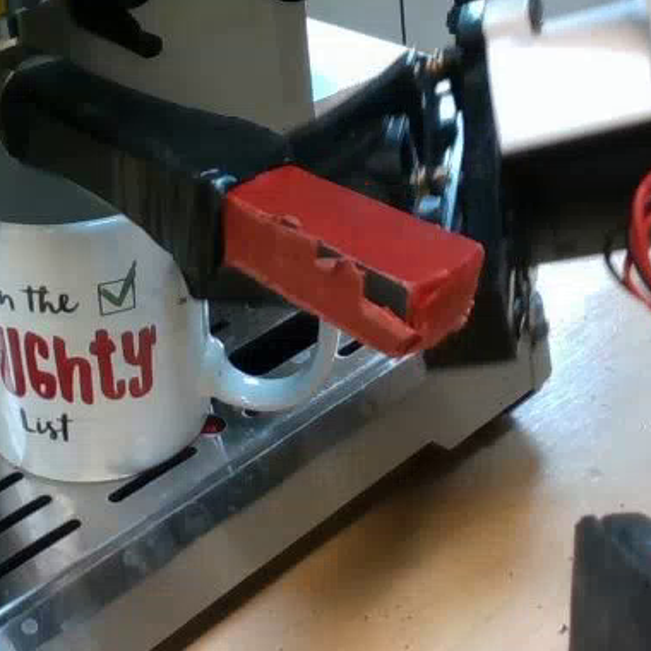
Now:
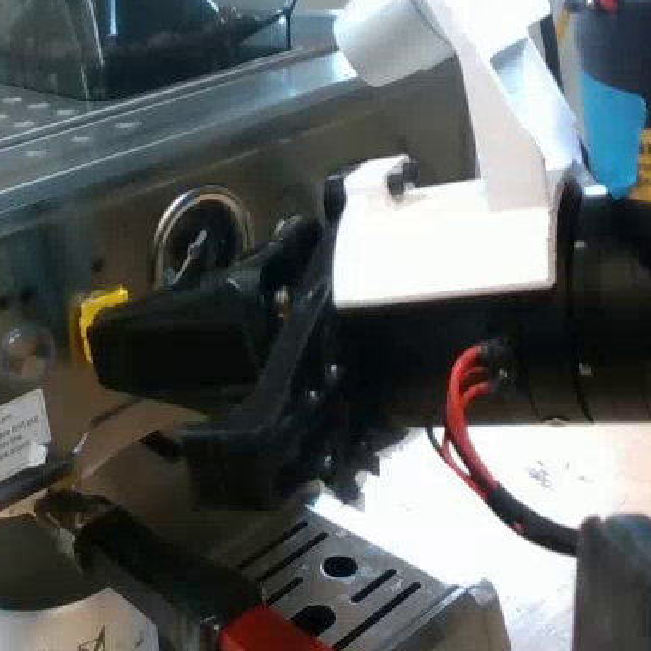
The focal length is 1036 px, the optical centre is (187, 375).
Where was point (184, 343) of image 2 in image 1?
out of view
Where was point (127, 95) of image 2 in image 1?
out of view
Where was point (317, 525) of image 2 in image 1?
hidden
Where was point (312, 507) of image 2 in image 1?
hidden
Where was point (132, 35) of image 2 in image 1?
out of view
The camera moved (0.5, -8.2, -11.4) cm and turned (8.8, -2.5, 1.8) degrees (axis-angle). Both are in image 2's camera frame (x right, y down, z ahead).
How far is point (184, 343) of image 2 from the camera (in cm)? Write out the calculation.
Same point in image 1: out of view, so can't triangulate
Depth ≈ 28.8 cm
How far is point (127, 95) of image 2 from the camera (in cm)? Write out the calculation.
Same point in image 1: out of view, so can't triangulate
Depth ≈ 37.7 cm
